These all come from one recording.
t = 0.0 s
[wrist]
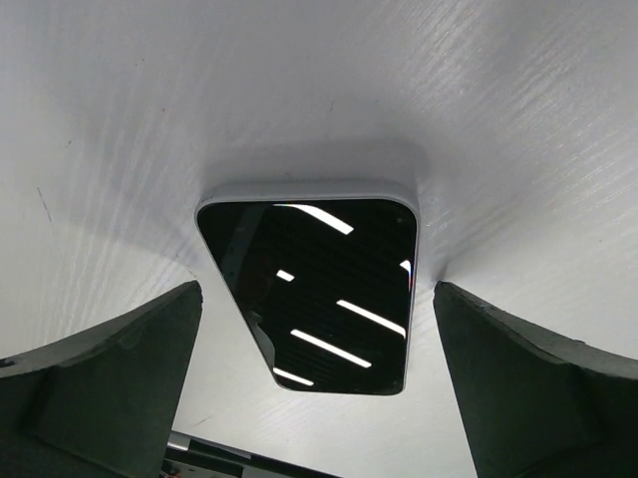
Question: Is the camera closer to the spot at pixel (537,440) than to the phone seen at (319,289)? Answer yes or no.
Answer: yes

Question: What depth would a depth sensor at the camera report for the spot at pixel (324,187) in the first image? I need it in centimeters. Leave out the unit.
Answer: 12.1

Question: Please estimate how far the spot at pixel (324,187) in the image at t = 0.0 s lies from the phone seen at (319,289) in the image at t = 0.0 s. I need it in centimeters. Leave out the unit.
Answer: 4.6

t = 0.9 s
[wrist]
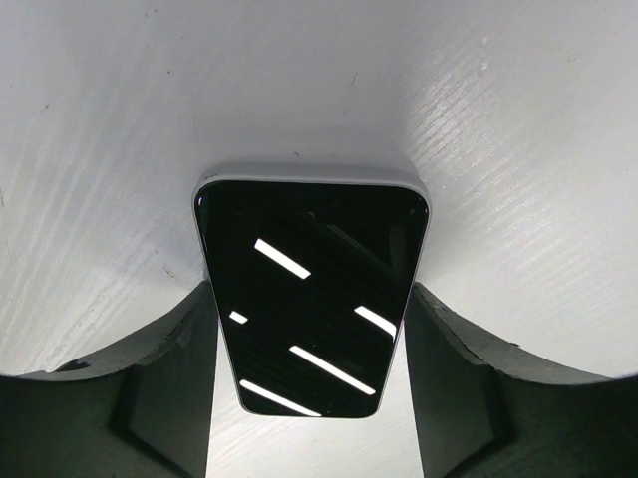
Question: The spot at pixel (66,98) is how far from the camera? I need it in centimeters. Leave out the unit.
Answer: 10.3

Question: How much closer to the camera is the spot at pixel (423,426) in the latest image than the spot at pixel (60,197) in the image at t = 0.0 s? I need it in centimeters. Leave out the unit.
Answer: 2.4

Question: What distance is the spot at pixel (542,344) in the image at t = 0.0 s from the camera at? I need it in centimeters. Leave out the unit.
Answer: 8.7

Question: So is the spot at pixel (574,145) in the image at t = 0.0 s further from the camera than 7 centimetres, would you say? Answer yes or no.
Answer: yes

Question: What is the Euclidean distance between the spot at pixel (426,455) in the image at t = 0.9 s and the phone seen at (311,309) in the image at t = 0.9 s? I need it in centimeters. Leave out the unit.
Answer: 6.0

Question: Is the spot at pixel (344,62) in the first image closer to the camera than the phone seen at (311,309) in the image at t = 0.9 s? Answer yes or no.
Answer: yes

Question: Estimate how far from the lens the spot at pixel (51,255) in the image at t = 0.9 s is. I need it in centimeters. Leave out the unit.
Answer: 14.0

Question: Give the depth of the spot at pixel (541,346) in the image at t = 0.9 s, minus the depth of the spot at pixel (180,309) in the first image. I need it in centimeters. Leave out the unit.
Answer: 5.0

